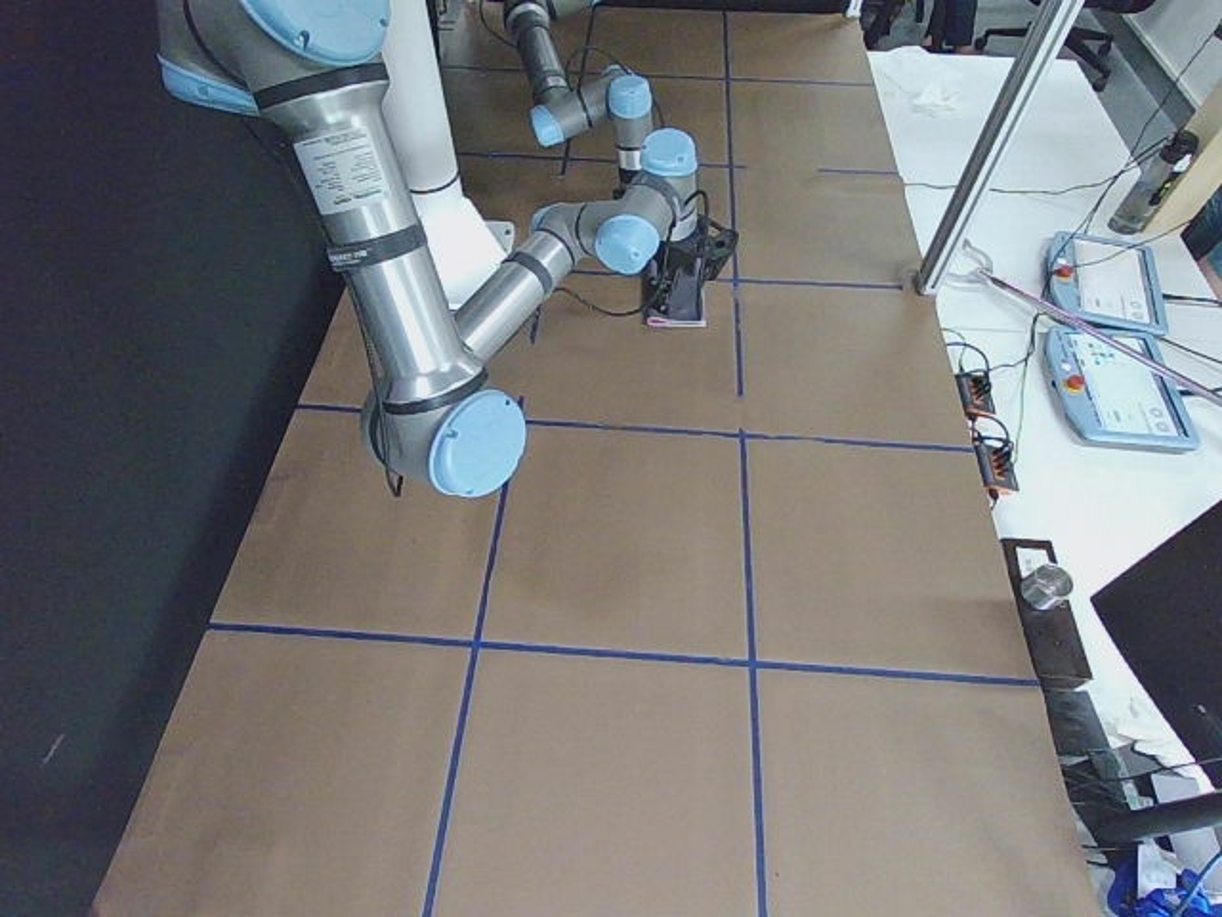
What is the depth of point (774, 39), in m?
2.052
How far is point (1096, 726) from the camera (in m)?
1.026
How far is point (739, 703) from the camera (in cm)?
97.4
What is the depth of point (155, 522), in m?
1.041
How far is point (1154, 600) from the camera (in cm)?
89.8
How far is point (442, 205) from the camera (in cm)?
130.5
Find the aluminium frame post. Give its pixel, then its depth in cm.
(990, 161), 118.5 cm
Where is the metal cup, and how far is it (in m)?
(1043, 587), 1.078 m
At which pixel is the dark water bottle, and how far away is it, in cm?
(1175, 155), 156.3 cm
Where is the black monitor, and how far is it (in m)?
(1163, 612), 0.884 m
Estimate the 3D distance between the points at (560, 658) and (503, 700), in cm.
9.7
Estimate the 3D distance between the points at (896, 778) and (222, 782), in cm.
87.8
